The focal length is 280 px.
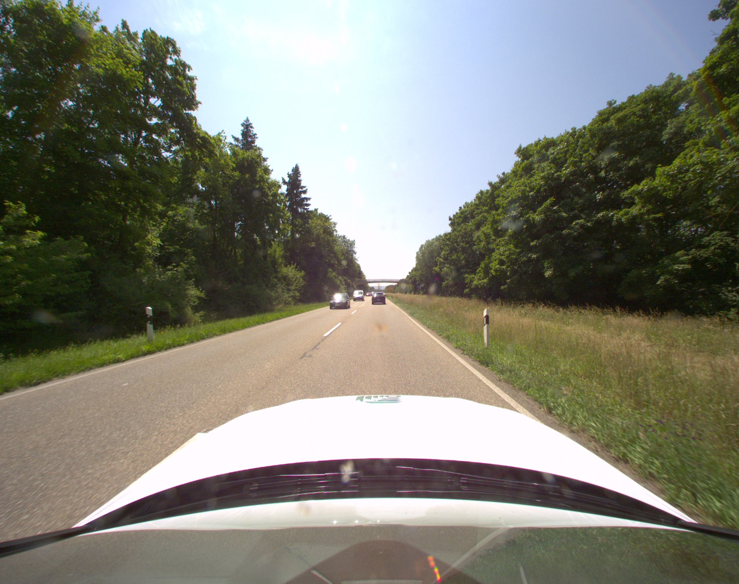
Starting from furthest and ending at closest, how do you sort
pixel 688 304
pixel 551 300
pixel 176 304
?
pixel 551 300
pixel 688 304
pixel 176 304

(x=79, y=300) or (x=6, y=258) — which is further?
(x=79, y=300)

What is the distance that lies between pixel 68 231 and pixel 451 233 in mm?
42107

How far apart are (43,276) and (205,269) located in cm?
1363

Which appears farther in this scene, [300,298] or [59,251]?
[300,298]

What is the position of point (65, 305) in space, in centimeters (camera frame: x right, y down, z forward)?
(-1093, 53, 978)

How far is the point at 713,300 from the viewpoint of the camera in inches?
547

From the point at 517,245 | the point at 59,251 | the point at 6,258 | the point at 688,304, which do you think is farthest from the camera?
the point at 517,245

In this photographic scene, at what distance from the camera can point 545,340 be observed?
27.1 ft

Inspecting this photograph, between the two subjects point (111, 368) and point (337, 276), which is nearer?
point (111, 368)

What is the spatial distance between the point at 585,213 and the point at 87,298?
26736 mm

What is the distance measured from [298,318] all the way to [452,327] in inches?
390

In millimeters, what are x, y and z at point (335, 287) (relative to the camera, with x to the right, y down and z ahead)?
(-9158, -767, 64665)

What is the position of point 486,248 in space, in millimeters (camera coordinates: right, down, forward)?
(14116, -5172, 34977)

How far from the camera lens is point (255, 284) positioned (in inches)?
990

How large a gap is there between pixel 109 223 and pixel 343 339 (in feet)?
36.8

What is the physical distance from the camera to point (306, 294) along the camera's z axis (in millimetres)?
38025

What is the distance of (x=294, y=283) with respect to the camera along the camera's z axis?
34.5 m

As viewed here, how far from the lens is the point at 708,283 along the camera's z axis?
15.5 metres

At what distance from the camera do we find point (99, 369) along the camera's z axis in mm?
5626

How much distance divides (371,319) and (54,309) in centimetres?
1239

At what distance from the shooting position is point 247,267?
2579cm

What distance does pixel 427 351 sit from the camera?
703 cm
